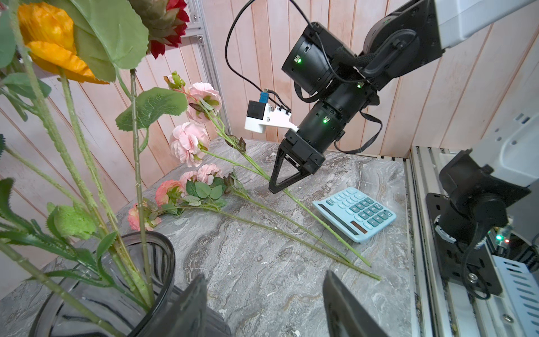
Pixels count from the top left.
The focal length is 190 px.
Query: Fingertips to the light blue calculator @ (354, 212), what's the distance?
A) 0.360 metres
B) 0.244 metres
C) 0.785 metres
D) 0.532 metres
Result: A)
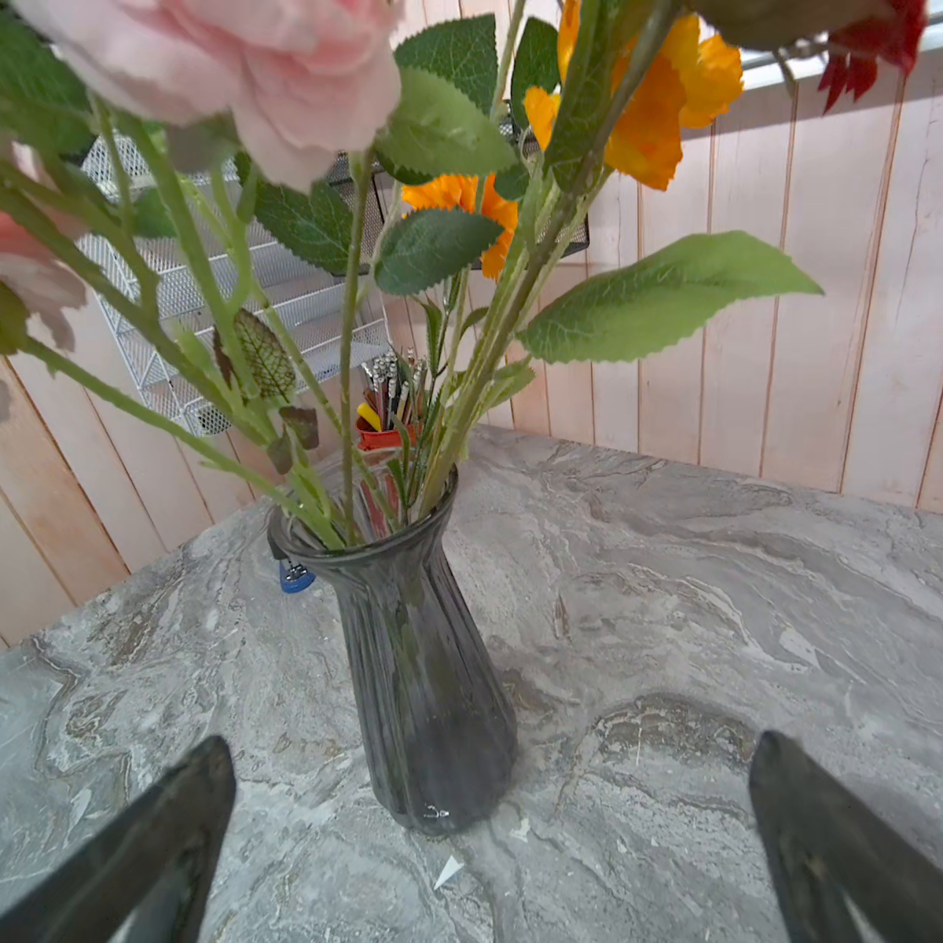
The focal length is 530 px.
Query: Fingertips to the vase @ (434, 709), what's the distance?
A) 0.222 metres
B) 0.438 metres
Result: A)
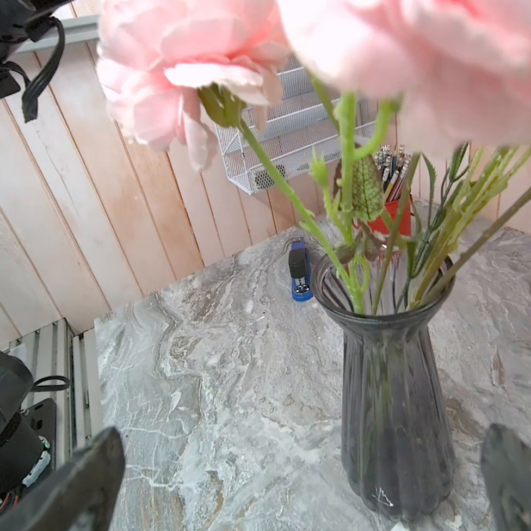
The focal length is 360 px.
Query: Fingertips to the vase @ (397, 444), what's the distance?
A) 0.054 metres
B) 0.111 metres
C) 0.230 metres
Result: C)
